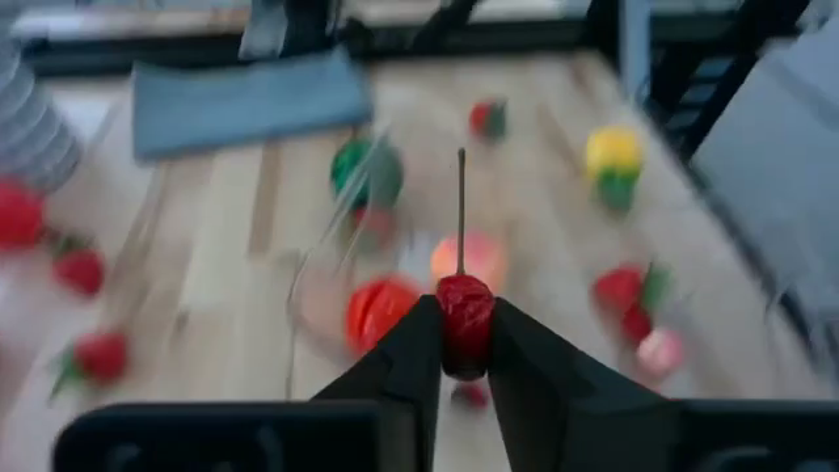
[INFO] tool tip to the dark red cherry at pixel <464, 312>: 15 mm
